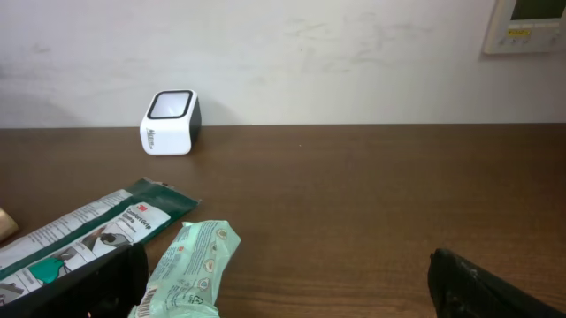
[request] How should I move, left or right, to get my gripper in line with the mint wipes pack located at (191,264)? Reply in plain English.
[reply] The side of the gripper that the mint wipes pack located at (191,264) is on is the left.
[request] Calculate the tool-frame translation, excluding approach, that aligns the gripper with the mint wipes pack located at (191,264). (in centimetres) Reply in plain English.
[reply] Aligning the claw with the mint wipes pack located at (191,264) in the end effector's frame takes 8.3 cm left and 12.7 cm down.
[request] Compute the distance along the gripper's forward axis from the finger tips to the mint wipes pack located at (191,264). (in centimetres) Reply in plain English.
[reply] The mint wipes pack located at (191,264) lies ahead of the gripper tips, along the gripper axis, by 12.6 cm.
